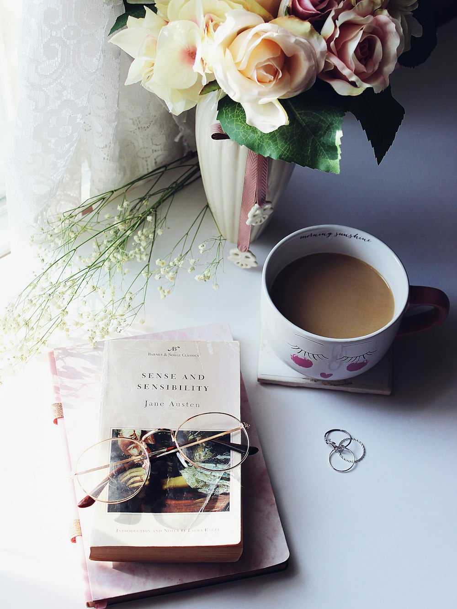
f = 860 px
- Would a ruler show the paperback book as wider than 300 millimeters? Write 1 for yes and 0 for no.
= 0
- I'm about to grab the white ceramic mug. How wide is it? Measure in mm.
= 129
- how big is the eyeglasses lengthwise
Measure in mm.
= 146
